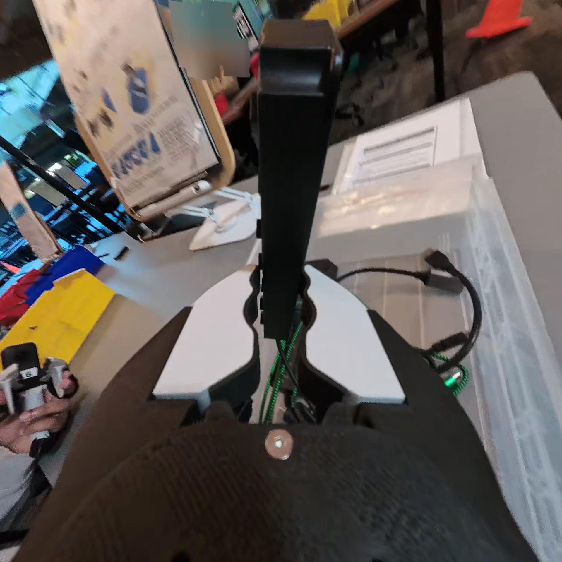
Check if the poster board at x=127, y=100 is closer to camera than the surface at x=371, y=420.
no

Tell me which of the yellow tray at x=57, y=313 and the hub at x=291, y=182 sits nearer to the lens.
the hub

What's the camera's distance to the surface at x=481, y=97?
39.0 cm

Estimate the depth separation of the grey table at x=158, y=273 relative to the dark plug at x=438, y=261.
39.1 cm

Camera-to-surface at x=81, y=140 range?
229.2 cm

